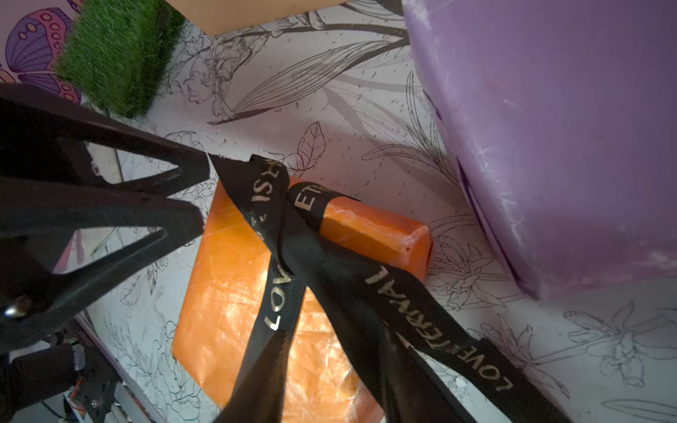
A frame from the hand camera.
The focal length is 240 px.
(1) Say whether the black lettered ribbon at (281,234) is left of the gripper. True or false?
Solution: true
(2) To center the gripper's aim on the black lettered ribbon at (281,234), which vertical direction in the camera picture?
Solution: up
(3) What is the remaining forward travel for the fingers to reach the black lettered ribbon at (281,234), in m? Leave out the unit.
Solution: 0.035
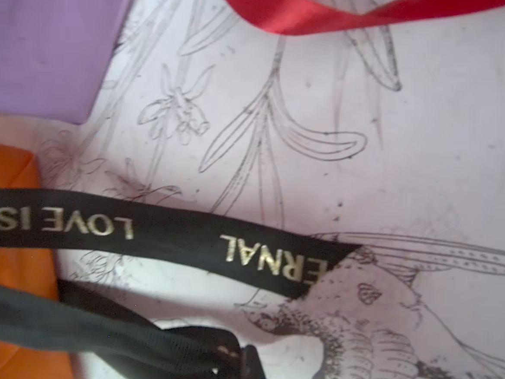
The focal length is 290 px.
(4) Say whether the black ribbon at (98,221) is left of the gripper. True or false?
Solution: true
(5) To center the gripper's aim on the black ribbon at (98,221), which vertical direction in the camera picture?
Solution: up
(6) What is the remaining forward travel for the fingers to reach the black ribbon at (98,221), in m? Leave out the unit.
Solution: 0.051
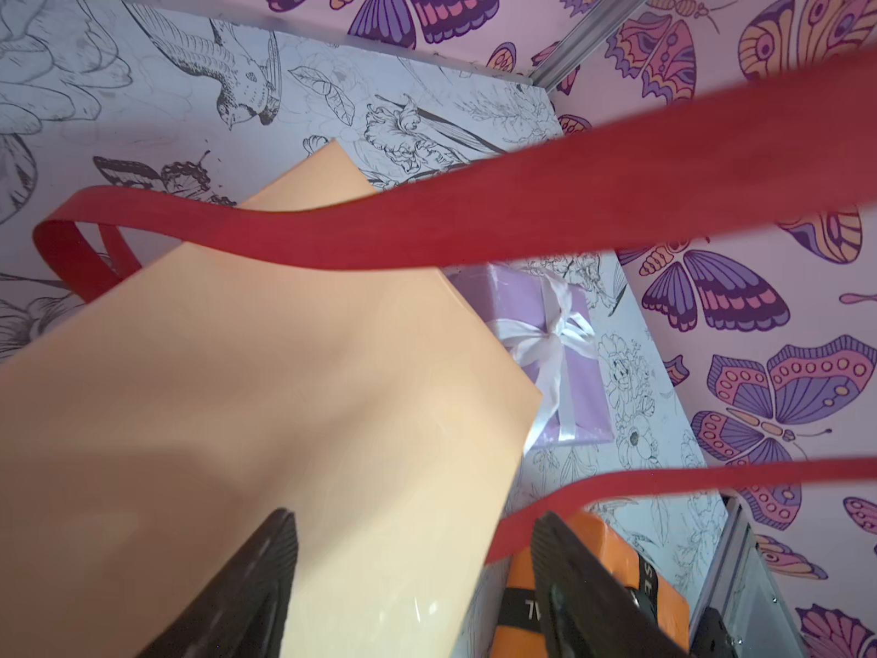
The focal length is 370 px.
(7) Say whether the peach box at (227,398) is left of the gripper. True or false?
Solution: true
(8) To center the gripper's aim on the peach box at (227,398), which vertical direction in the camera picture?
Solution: up
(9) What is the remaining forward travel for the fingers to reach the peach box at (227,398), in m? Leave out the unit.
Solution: 0.031
